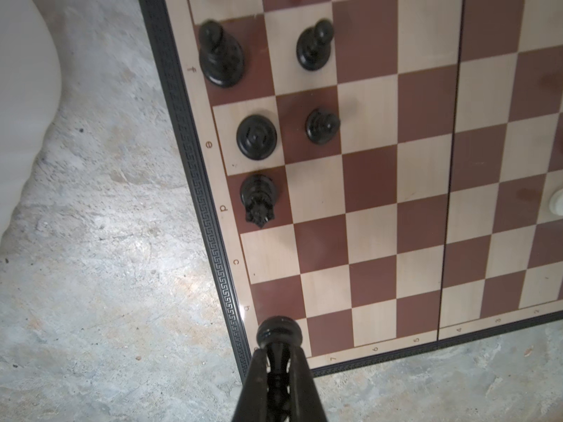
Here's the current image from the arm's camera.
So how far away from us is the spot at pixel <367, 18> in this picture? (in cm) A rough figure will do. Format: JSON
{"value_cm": 12}

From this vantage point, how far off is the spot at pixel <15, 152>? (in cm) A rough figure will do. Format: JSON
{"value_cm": 11}

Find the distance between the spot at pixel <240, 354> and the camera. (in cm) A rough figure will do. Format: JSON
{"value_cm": 16}

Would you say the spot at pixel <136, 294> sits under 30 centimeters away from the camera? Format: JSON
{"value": true}

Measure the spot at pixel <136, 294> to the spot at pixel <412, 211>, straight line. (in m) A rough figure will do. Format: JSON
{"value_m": 0.18}

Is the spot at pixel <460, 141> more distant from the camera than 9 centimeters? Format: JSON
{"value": true}

